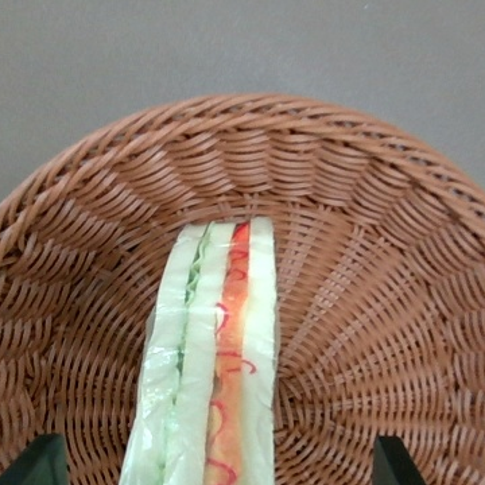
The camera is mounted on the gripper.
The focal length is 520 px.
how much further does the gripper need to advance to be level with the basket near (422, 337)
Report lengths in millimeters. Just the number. 114
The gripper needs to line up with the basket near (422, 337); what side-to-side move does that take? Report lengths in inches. 3.8 to the right
